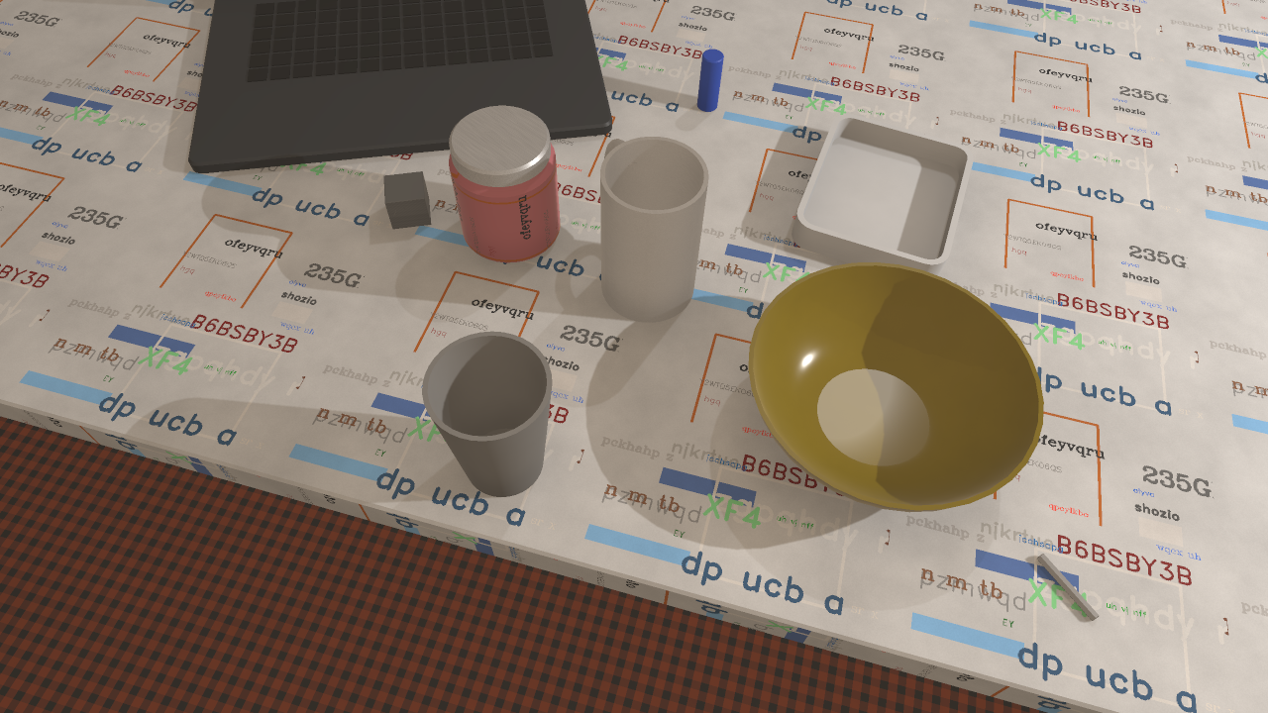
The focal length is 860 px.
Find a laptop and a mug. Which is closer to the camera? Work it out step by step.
Laptop: at (385, 76), depth ~ 74.4 cm
Mug: at (651, 239), depth ~ 54.4 cm
Comparison: 54.4 < 74.4
Answer: mug
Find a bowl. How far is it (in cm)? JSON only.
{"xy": [896, 387], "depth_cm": 58.9}
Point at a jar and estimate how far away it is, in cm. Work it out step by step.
Position in the image: (505, 183)
Edges: (498, 105), (509, 262)
Apparent size = sqrt((509 - 498)**2 + (262 - 105)**2) = 157 px
Real size ~ 11.0 cm
Distance = focal length * real size / apparent size = 860 * 11.0 / 157 = 60.3 cm
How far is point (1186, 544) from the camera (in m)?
0.534
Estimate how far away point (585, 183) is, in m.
0.695
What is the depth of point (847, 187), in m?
0.696
